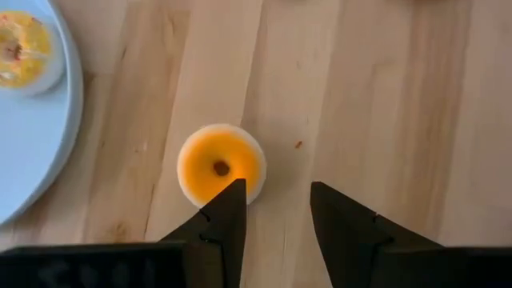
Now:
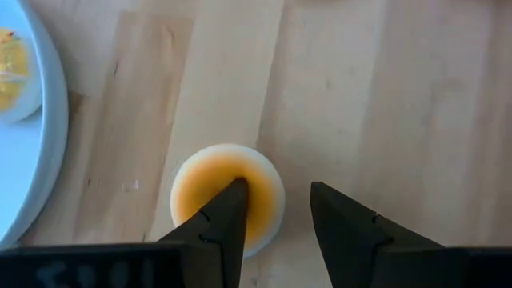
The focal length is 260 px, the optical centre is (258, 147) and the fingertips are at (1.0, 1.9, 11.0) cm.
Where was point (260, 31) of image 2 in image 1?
[244, 24]
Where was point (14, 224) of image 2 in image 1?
[41, 183]
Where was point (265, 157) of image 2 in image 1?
[249, 134]
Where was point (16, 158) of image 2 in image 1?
[38, 126]
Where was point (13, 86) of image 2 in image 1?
[38, 62]
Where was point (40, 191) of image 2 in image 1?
[64, 154]
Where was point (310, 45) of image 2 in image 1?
[284, 36]
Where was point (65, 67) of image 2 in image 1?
[78, 49]
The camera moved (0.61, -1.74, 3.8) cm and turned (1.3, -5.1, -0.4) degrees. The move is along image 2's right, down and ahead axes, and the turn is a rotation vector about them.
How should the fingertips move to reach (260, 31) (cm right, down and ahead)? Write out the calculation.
Match in image 1: (244, 24)
Lens distortion: small
Corrected for the turn = (244, 24) rotated by (-1.3, 5.1, 0.4) degrees = (268, 31)
Shift in x = 268 - 260 = 8 px, too small to triangulate
Depth ≈ 13.5 cm
Right of the camera = (x - centre x) × depth / focal length = (260 - 258) × 13.5 / 260 = 0.1 cm
Down from the camera = (y - centre y) × depth / focal length = (31 - 147) × 13.5 / 260 = -6.0 cm
Offset = (right, down, depth) - fingertips = (0.1, -6.0, 13.5) - (1.0, 1.9, 11.0) = (-0.9, -7.9, 2.5) cm
Between the fingers? no
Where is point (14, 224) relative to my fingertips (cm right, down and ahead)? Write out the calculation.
Match in image 1: (41, 183)
Lens distortion: small
Corrected for the turn = (41, 183) rotated by (-1.3, 5.1, 0.4) degrees = (77, 185)
Shift in x = 77 - 14 = 63 px
Pixels from centre = 77 - 258 = -181 px
Depth = (focal length × move right - pixels from centre × move ahead) / shift = (260 × 0.61 - (-181) × 3.8) / 63 = (158.6 - (-687.8)) / 63 = 846.4 / 63 = 13.4 cm
Right of the camera = (x - centre x) × depth / focal length = (14 - 258) × 13.4 / 260 = -12.6 cm
Down from the camera = (y - centre y) × depth / focal length = (224 - 147) × 13.4 / 260 = 4.0 cm
Offset = (right, down, depth) - fingertips = (-12.6, 4.0, 13.4) - (1.0, 1.9, 11.0) = (-13.6, 2.1, 2.4) cm
Between the fingers? no
